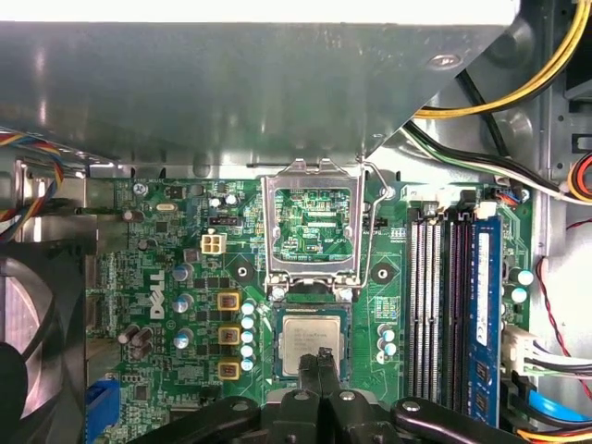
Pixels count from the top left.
Which one is deeper in the image, pixel (x=51, y=260) or pixel (x=88, y=45)?
pixel (x=51, y=260)
Is the separation between pixel (x=555, y=39) and the camera under 50 centimeters? (Y/N)
Y
Does pixel (x=421, y=66) or pixel (x=422, y=378) sit farther from the camera?
pixel (x=422, y=378)
Pixel (x=105, y=290) — depth? (Unit: cm)
19.8 centimeters
Camera distance of pixel (x=562, y=184)? (Unit: cm)
17.9 centimeters
Estimate the real-world distance between pixel (x=421, y=66) and pixel (x=105, y=290). (Unit: cm)
19.3 centimeters
